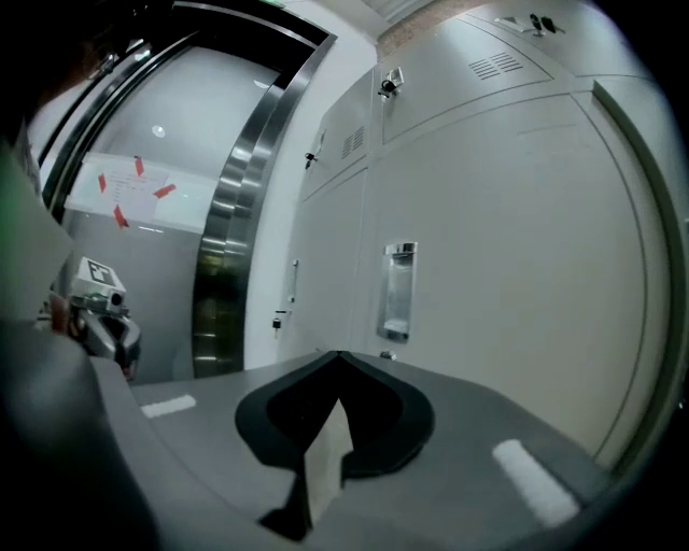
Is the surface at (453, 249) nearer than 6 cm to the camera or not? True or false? False
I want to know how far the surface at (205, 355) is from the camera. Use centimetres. ~46.0 cm
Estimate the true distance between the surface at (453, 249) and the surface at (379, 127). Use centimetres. ~26.5 cm
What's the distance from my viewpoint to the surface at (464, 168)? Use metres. ~0.125 m
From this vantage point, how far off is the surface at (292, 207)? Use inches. ~19.7 in
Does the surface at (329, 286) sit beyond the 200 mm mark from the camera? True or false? True
